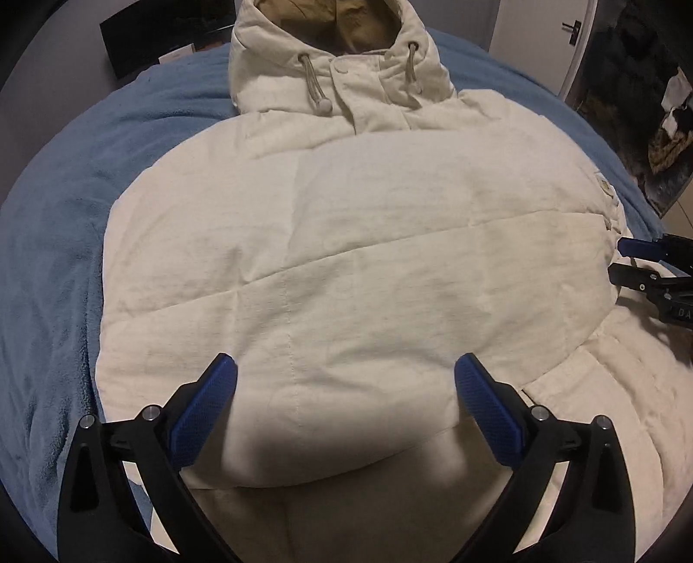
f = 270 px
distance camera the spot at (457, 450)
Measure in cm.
The distance between the lens and the spot at (457, 450) is 9.1 cm.
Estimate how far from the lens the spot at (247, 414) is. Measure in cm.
The spot at (247, 414) lies at roughly 9.6 cm from the camera.
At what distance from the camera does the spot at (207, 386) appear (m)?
Seen from the camera, the spot at (207, 386) lies at a depth of 0.081 m.
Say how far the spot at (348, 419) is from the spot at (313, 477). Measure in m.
The straight-line distance between the spot at (348, 419) and the spot at (313, 477) is 0.031 m.
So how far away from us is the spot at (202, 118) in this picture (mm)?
In camera coordinates, the spot at (202, 118) has a depth of 262 mm.
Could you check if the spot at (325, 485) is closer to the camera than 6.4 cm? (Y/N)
N
